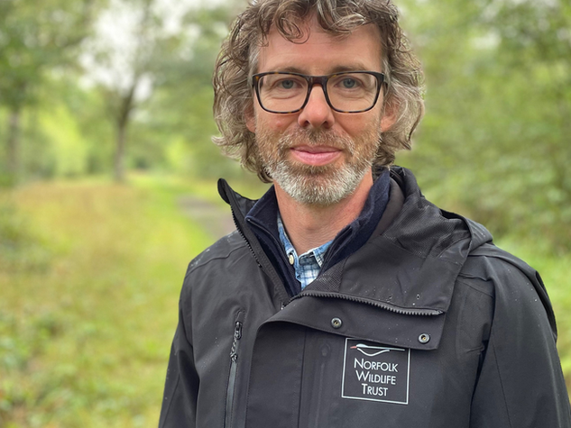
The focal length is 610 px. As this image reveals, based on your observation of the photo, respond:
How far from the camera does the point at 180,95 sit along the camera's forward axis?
28252 mm

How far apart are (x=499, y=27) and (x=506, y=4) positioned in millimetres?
299

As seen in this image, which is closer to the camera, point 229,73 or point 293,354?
point 293,354

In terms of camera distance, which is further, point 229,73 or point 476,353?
point 229,73

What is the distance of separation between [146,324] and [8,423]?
8.28ft

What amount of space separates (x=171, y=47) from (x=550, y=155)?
919 inches

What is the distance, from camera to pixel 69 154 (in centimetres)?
4983

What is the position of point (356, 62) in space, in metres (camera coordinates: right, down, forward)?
(0.21, -0.44, 1.77)

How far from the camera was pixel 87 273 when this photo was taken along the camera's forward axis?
889 centimetres

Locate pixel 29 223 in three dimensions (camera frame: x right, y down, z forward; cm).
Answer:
(-435, 15, 1026)

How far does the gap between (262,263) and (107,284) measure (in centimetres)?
712

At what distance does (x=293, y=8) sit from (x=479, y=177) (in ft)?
24.8

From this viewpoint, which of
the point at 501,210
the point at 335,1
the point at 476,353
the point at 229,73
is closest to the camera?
the point at 476,353

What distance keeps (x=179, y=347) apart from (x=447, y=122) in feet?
30.7

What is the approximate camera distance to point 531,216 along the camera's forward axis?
320 inches

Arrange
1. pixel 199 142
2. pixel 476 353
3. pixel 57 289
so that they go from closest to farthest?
pixel 476 353 < pixel 57 289 < pixel 199 142

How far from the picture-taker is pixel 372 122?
71.7 inches

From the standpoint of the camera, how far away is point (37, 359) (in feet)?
18.7

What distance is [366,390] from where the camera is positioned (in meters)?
1.48

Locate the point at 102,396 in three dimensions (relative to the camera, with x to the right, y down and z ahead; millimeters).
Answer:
(-1531, 1530, 5083)

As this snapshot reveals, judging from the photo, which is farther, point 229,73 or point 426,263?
point 229,73

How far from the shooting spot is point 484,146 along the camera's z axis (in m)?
9.62

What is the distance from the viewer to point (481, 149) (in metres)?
9.72
